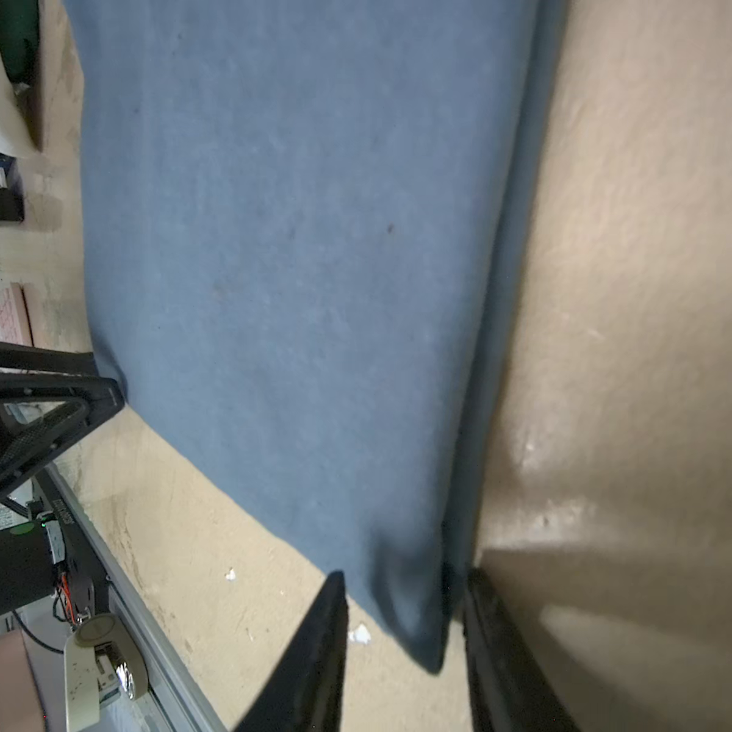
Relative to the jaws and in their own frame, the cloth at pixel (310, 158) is 1 inch to the left, 3 inches up and 2 inches forward.
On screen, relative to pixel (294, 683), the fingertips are higher.
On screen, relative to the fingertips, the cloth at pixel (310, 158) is higher.
